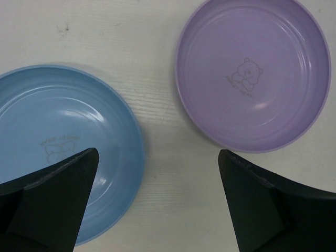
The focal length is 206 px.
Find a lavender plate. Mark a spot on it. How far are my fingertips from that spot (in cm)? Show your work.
Where the fingertips would meet: pixel (158, 152), depth ≈ 14.9 cm
Lavender plate: pixel (252, 73), depth ≈ 26.5 cm
Ahead = object depth − fingertip depth = 26.5 − 14.9 = 11.6 cm
Right of the fingertips ≈ 11.8 cm
Down from the fingertips ≈ -9.0 cm
Total distance = √(ahead² + right² + down²) = √(11.6² + 11.8² + (-9.0)²) = 18.8 cm
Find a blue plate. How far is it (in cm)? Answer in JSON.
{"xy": [58, 142], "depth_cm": 23.5}
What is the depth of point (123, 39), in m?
0.246
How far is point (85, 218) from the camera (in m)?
0.239
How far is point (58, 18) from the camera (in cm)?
23.6
